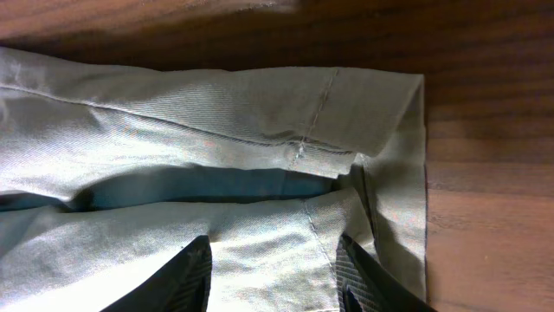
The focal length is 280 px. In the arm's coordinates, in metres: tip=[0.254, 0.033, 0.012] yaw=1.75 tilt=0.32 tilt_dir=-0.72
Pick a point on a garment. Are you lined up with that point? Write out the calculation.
Garment: at (102, 122)
Going straight down, the gripper lands at: (282, 231)
Gap right in the image ~ -0.053 m
Gap up in the image ~ 0.043 m
Image right, in the arm's axes = (cos(yaw), sin(yaw)) = (cos(1.75), sin(1.75)) = (-0.178, 0.984)
Image up, in the arm's axes = (-sin(yaw), cos(yaw)) = (-0.984, -0.178)
Move = gap right * image right + gap up * image up = -0.053 * (-0.178, 0.984) + 0.043 * (-0.984, -0.178) = (-0.033, -0.060) m
New position = tip + move = (0.254, 0.033) + (-0.033, -0.060) = (0.221, -0.027) m
Distance to move = sqrt((-0.033)**2 + (-0.060)**2) = 0.068 m
Lined up (within 0.02 m)? 0.068 >= 0.02, so no
